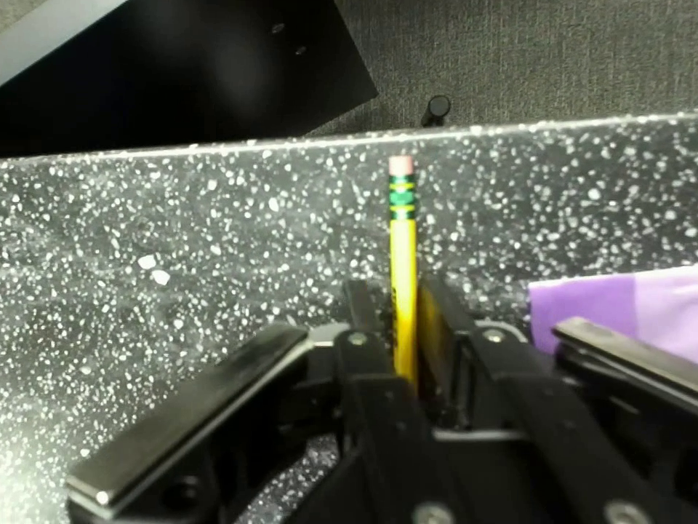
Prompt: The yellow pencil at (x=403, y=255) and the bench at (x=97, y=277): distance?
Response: 112 millimetres

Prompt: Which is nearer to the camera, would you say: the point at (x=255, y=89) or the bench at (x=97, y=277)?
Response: the bench at (x=97, y=277)

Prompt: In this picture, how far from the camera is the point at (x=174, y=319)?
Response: 189 millimetres

